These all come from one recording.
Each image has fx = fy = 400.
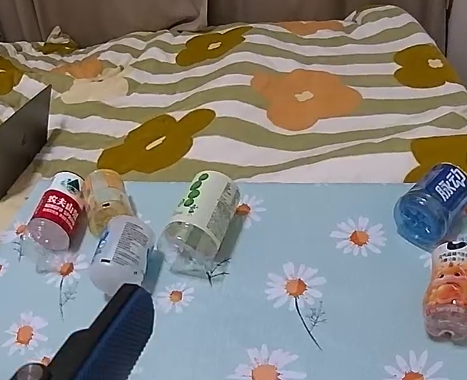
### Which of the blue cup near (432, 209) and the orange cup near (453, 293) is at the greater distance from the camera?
the blue cup

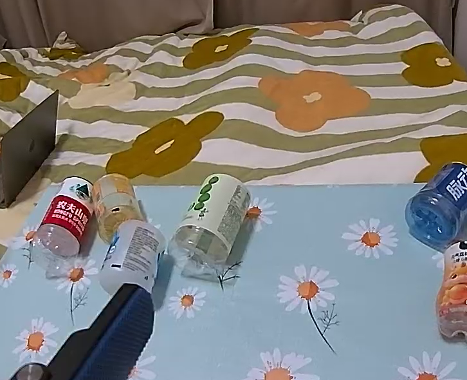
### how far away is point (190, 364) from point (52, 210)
265 millimeters

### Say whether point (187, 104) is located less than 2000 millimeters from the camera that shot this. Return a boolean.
true

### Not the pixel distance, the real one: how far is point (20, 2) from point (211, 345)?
1845 millimeters

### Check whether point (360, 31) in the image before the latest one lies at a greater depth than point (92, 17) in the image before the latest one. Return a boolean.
false

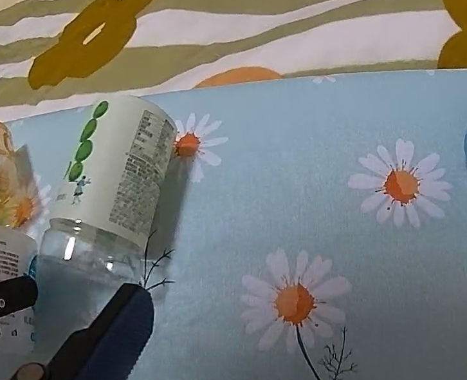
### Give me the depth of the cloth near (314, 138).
260 millimeters

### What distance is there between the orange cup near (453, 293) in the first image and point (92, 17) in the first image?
1830 millimeters

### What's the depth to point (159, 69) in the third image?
559 millimeters

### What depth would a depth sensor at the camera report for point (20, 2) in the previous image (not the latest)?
1530 millimeters

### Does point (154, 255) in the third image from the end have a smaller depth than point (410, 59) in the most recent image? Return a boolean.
false

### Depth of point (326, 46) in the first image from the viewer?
1246 millimeters

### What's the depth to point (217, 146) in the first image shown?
870 millimeters

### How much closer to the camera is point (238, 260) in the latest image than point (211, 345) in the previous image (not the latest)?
138 millimeters

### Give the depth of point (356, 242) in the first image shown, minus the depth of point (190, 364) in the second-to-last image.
71 millimeters

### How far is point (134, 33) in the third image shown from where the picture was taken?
604 millimeters

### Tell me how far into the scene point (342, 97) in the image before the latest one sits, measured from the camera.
998 millimeters

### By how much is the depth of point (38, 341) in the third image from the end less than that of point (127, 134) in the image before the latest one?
677 millimeters

